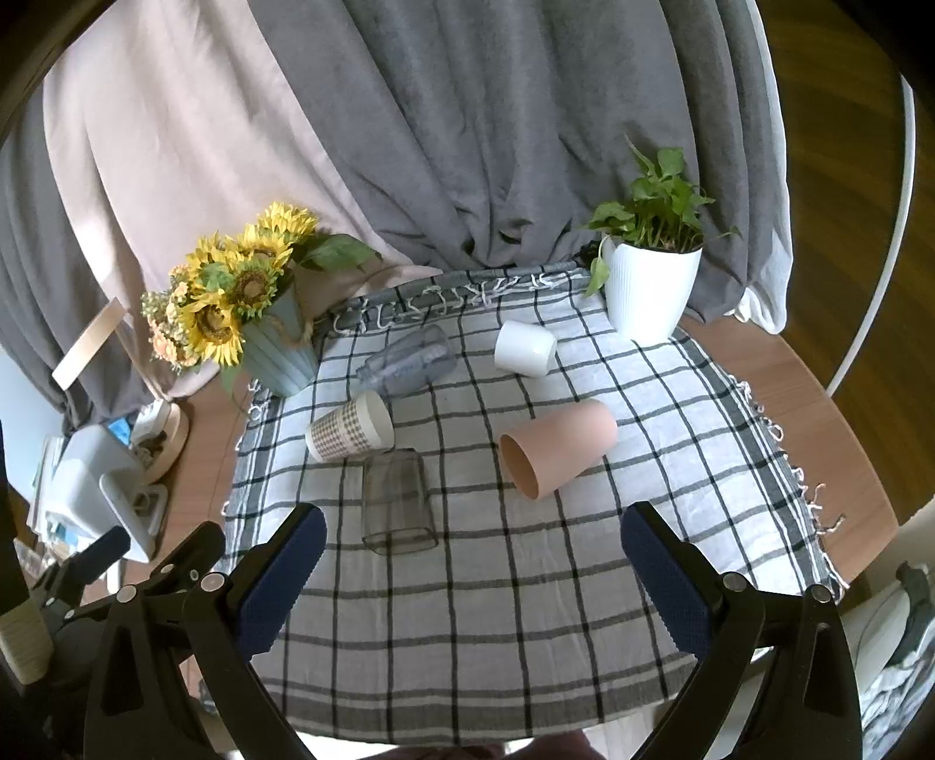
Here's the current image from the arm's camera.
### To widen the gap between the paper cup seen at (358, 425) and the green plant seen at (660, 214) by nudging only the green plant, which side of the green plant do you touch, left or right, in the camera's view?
Left

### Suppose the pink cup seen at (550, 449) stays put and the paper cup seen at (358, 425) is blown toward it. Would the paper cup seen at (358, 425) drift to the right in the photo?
Yes

